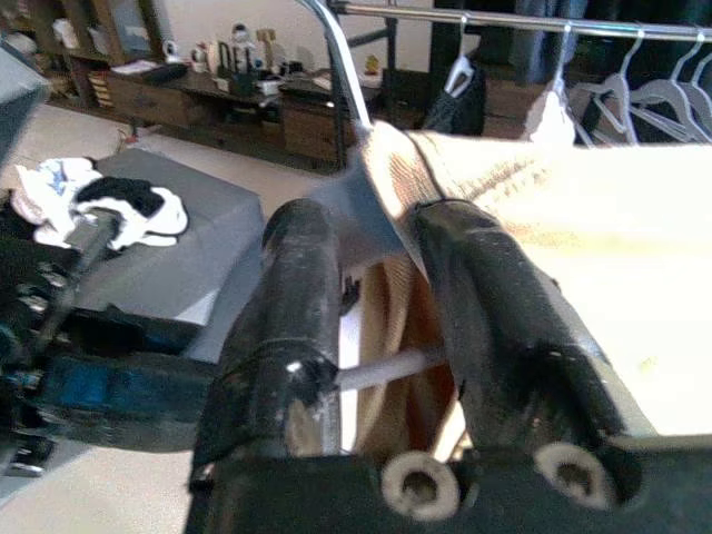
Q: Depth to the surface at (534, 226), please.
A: Approximately 9.5 centimetres
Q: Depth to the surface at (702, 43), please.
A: Approximately 64.3 centimetres
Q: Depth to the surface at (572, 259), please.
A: Approximately 9.5 centimetres
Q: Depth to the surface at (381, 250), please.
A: Approximately 10.3 centimetres
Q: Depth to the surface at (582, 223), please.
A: Approximately 9.4 centimetres
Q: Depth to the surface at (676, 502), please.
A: Approximately 5.2 centimetres
